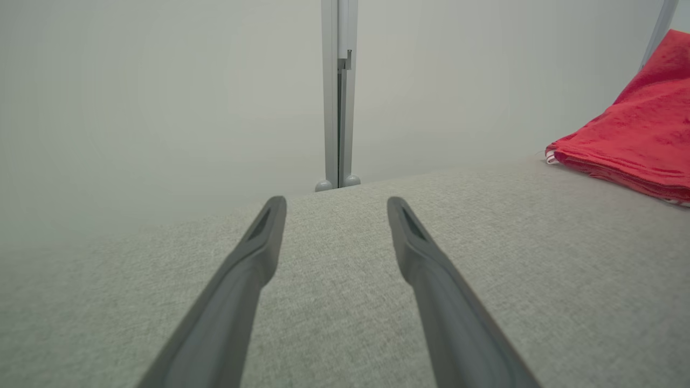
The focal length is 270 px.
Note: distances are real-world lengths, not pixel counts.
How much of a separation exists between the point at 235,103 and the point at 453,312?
0.48m

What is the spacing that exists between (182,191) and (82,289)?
0.34 meters

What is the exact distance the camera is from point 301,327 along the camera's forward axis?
13.7cm

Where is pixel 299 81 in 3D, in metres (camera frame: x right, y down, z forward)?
(-0.082, -0.197, 0.480)

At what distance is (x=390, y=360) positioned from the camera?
4.73 inches

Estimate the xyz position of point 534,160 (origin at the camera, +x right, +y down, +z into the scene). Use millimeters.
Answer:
(281, -41, 380)

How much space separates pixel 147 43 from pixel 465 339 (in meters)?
0.51

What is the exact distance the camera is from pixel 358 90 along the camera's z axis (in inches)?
21.15

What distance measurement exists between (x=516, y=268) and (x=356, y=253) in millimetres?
107

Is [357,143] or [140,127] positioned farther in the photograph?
[357,143]

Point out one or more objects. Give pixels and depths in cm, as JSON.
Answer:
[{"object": "garment", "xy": [636, 151], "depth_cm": 29.1}, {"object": "vertical metal post", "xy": [338, 96], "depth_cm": 53.1}]

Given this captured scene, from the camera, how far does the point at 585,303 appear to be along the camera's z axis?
144 millimetres

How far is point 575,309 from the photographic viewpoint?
0.459 ft

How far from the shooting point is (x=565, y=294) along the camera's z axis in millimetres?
150

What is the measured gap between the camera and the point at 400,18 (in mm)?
509

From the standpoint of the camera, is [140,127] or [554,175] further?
[140,127]

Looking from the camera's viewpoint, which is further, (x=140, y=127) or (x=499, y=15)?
(x=499, y=15)

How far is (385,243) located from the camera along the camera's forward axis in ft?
0.66
